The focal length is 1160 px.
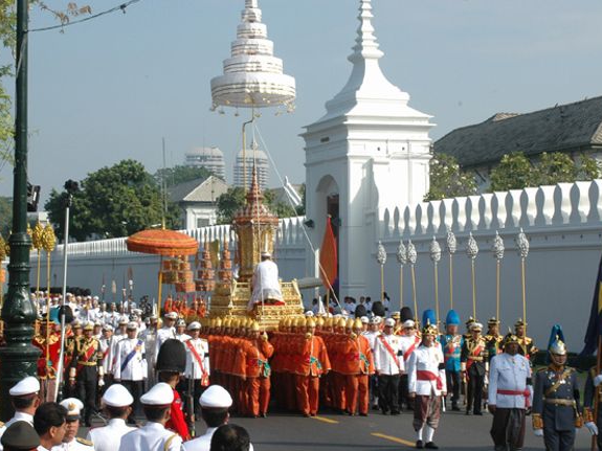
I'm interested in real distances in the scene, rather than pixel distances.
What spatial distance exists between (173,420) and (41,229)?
1105cm

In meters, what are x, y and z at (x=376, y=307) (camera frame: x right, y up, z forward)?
(1.65, -1.78, 25.19)

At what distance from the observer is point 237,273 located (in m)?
22.3

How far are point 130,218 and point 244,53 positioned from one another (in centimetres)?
5051

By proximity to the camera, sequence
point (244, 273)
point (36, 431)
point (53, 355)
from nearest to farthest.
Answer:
point (36, 431), point (53, 355), point (244, 273)

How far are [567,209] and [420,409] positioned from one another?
1118cm

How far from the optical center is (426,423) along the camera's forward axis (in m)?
13.7

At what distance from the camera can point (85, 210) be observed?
7279 centimetres

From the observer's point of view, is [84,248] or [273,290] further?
[84,248]

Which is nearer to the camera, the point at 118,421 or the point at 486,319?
the point at 118,421

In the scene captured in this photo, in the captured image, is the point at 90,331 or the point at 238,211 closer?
the point at 90,331

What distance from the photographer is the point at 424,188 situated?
33.2m

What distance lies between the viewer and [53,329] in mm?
17706

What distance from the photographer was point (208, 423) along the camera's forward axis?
6.28m

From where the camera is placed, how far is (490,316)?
1039 inches

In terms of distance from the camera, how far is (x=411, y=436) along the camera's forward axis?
583 inches

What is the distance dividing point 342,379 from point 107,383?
138 inches

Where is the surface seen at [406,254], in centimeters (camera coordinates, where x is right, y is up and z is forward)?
(247, -68, 2694)

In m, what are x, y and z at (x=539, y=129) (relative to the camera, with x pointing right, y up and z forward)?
(11.30, 4.56, 54.50)

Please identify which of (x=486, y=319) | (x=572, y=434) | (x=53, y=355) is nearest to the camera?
(x=572, y=434)

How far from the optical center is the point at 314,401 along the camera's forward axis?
17.1 metres

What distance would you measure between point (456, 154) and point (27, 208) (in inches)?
1950

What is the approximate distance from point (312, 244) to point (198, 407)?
17.5 m
